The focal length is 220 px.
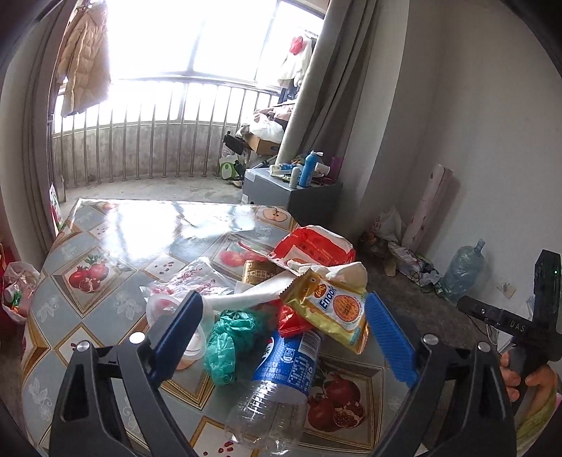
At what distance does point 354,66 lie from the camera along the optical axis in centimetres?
112.7

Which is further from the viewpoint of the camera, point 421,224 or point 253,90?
point 253,90

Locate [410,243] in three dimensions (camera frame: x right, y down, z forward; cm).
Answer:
(100.5, 5.2, 146.2)

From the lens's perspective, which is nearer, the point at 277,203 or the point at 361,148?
the point at 277,203

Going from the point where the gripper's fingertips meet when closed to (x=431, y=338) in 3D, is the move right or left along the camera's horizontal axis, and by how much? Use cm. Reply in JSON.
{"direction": "right", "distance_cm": 5.7}

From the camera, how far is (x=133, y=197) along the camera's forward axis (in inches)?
58.55

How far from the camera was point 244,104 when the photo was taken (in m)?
1.948

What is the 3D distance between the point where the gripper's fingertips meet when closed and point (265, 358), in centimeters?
11.5

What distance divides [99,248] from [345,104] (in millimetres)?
1609

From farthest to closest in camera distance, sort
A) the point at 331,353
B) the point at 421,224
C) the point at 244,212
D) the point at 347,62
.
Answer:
the point at 421,224, the point at 347,62, the point at 244,212, the point at 331,353

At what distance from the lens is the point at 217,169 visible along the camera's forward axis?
222.9 centimetres

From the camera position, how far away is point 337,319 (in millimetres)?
216

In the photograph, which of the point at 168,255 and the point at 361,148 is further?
the point at 361,148

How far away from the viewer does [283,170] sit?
1152 mm

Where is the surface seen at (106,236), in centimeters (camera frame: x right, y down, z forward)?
(-37.5, -0.1, 35.4)

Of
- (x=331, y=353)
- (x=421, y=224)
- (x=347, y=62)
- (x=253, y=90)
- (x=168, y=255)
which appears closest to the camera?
(x=331, y=353)

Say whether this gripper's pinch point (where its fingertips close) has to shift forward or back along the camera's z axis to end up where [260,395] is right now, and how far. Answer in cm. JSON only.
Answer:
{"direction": "forward", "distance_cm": 2.7}

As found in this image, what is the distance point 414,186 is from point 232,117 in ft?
6.179

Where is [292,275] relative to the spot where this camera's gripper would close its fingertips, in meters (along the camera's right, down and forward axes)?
(0.016, 0.017, 0.158)

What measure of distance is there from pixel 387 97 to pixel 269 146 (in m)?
0.952

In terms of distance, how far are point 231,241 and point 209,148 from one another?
6.505 ft

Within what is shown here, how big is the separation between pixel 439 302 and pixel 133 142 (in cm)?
290.0

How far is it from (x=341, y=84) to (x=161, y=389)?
1678 millimetres

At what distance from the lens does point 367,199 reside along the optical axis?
4.625 feet

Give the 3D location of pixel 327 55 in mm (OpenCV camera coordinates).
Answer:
(300, -1182, 1012)

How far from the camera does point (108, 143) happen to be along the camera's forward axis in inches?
57.20
